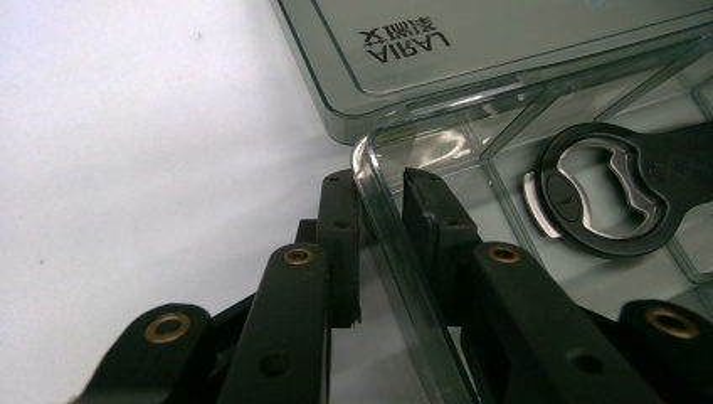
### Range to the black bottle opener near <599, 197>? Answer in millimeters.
124 millimeters

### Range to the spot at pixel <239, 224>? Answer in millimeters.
109 millimeters

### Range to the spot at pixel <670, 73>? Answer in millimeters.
108 millimeters

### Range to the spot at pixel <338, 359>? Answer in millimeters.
100 millimeters

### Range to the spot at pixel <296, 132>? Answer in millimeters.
121 millimeters

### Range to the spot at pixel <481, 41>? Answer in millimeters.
116 millimeters

